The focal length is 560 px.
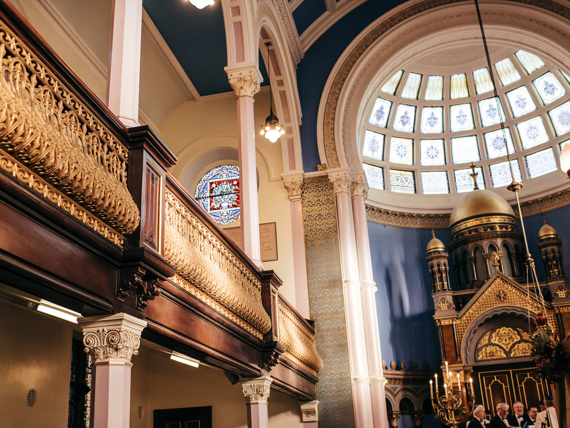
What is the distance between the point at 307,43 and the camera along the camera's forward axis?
46.1ft

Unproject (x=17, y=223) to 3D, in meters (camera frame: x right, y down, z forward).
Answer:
(-1.40, 0.05, 2.92)

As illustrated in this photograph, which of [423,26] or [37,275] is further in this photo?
[423,26]

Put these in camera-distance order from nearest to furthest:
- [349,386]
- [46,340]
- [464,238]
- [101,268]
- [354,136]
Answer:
[101,268] < [46,340] < [349,386] < [354,136] < [464,238]

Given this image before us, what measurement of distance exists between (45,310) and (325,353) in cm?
797

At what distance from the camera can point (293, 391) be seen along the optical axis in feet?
30.4

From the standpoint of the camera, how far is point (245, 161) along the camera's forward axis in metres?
8.17

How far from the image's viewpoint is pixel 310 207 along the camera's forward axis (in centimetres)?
1285

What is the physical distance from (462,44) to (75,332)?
11.5m

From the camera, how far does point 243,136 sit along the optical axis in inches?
328

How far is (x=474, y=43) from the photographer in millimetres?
14221

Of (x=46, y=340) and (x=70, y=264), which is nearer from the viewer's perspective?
(x=70, y=264)

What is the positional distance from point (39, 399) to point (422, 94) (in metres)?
15.0

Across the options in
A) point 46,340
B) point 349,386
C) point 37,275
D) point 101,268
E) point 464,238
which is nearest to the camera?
point 37,275

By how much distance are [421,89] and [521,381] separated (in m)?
9.56

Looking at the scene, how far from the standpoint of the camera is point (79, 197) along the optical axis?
133 inches

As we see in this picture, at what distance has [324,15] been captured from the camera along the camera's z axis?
45.9 feet

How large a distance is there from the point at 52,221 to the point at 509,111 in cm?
1796

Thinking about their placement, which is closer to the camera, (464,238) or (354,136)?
(354,136)

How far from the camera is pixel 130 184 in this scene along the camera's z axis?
411cm

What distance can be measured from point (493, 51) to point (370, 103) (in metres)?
6.07

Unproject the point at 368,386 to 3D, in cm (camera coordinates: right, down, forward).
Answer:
(172, 355, 1141)

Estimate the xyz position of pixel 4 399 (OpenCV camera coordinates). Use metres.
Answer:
(-3.47, 2.30, 6.94)
